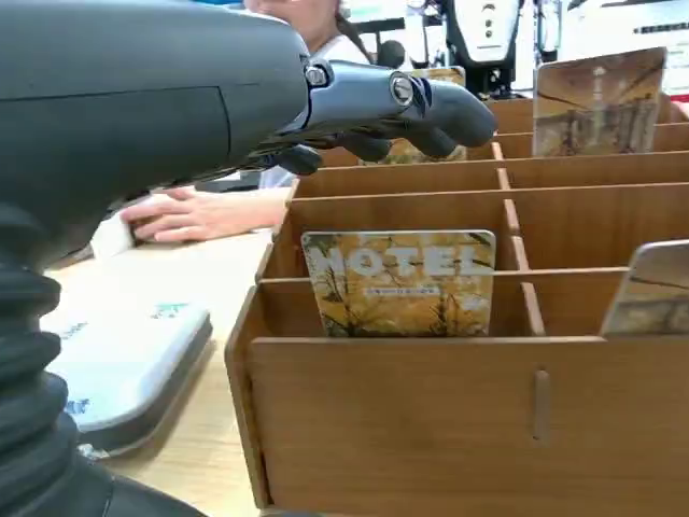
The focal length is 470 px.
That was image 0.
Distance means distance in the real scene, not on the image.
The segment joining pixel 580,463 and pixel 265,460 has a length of 111 mm.
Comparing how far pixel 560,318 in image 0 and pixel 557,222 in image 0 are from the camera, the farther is pixel 557,222 in image 0.
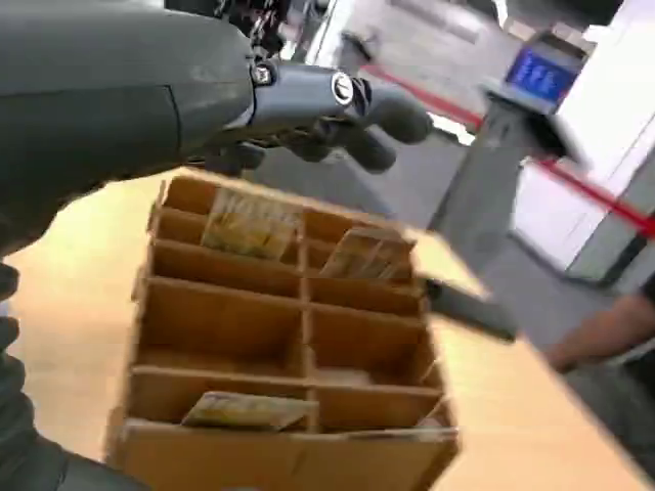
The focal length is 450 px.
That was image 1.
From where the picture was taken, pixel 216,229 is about 284 mm away.
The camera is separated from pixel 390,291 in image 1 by 325 mm.
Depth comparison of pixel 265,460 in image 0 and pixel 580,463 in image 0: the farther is pixel 265,460 in image 0.
